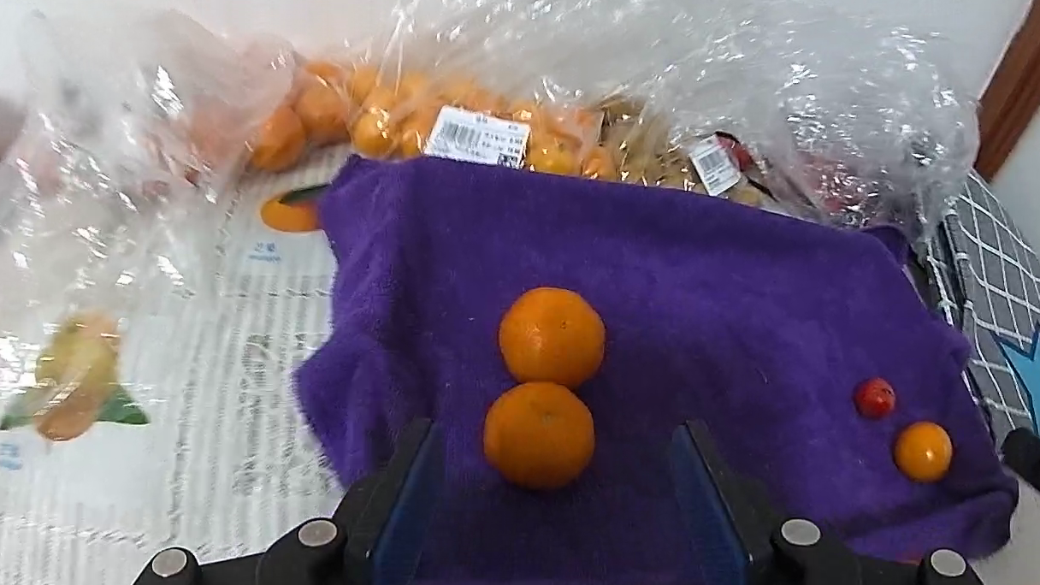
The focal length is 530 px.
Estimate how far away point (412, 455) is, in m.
0.098
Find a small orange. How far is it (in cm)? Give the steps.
Location: (540, 430)
Opposite edges: (483, 436), (593, 436)
Apparent size = 593 − 483 = 110 px
Real size ≈ 4.0 cm
Depth = focal length × real size ÷ apparent size = 530 × 4.0 ÷ 110 = 19.3 cm
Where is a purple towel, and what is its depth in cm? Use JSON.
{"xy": [749, 322], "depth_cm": 28.5}
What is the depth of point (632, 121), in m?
0.337
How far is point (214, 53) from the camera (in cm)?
21.1
